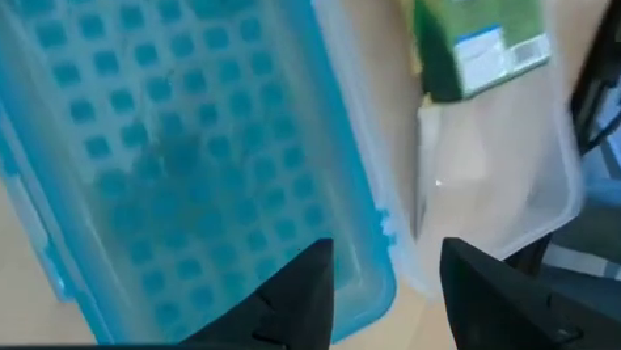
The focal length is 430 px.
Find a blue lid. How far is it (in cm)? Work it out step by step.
Pixel: (168, 134)
Edges: (15, 176), (337, 83)
Size in pixels = √((337 - 15)² + (176 - 83)²) = 335 px
Actual size ≈ 15.0 cm
Depth = focal length × actual size / size in pixels = 430 × 15.0 / 335 = 19.3 cm
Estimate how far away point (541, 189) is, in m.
0.291
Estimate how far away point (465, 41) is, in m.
0.217
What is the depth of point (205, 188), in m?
0.214
